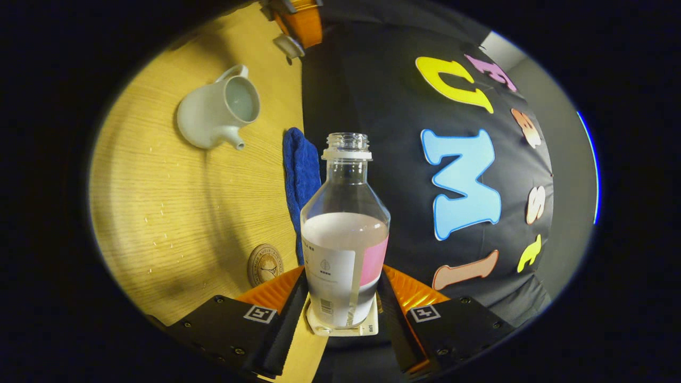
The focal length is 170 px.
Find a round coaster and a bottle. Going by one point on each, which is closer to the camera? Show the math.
Round coaster: at (266, 265), depth: about 21.1 cm
Bottle: at (343, 213), depth: about 8.7 cm
Comparison: 8.7 < 21.1
Closer: bottle
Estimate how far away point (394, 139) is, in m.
0.43
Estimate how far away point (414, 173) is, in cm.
42.9
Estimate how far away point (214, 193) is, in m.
0.16
